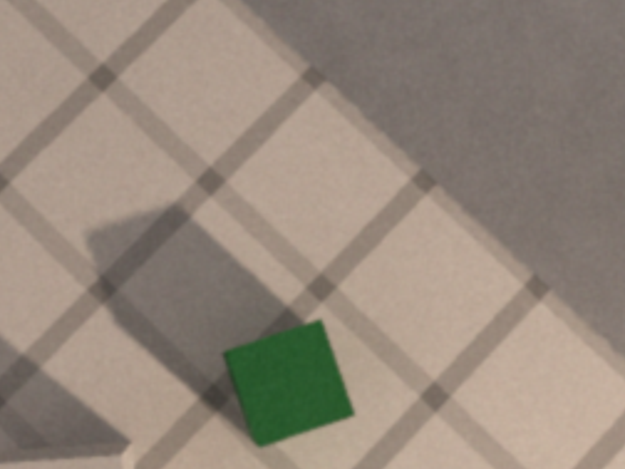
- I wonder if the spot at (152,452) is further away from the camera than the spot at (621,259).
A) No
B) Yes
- A) No
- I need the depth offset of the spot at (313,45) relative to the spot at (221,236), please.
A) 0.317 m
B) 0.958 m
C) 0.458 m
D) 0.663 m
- B) 0.958 m
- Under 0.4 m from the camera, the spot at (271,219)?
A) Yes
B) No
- A) Yes
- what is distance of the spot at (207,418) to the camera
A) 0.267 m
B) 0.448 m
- A) 0.267 m
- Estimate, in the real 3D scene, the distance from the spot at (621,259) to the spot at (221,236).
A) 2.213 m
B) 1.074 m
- B) 1.074 m
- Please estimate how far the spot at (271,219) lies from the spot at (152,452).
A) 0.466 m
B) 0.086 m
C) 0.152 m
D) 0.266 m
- B) 0.086 m
